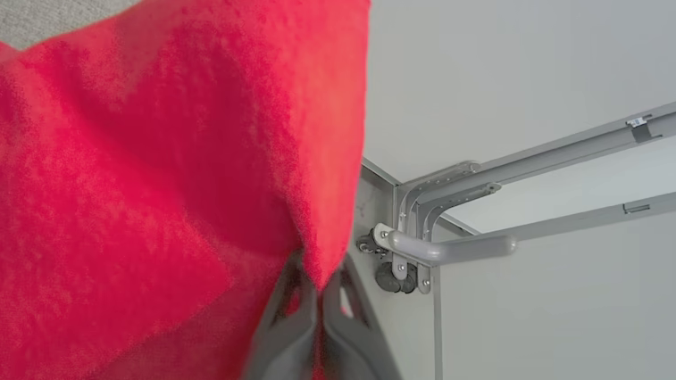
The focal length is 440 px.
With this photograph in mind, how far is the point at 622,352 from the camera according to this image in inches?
23.69

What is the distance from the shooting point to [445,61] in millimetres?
650

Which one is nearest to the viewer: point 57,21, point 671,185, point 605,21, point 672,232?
point 57,21

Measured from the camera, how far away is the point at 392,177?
0.898 metres

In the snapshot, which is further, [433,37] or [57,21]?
[433,37]

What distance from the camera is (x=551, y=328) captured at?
694mm

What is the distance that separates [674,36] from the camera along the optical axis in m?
0.590

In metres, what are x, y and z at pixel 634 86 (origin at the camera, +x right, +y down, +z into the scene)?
(0.442, -0.154, 0.672)

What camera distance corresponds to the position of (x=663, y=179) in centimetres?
70.6

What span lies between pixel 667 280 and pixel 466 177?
14.52 inches

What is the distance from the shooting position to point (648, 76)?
652 millimetres

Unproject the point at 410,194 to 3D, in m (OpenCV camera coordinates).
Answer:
(0.147, 0.009, 0.895)

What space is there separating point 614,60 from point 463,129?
23.6cm

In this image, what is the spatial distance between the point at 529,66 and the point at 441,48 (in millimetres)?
132

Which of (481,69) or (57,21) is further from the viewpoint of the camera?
(481,69)

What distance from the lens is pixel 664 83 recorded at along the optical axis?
663mm

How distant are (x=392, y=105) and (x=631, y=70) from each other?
0.345 meters

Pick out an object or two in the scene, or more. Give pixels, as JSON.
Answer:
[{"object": "peak before grey metal rails", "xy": [466, 251]}]
